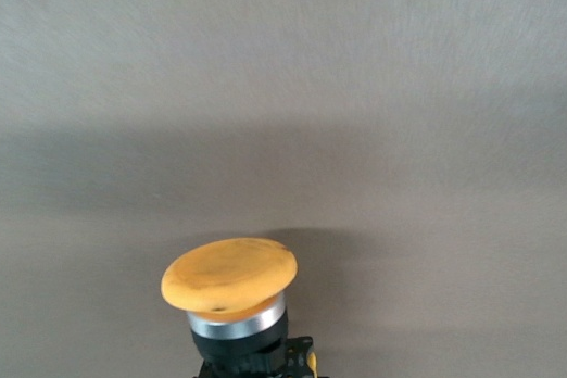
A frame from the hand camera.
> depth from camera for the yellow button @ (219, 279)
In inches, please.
4.4 in
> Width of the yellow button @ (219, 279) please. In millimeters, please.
38 mm
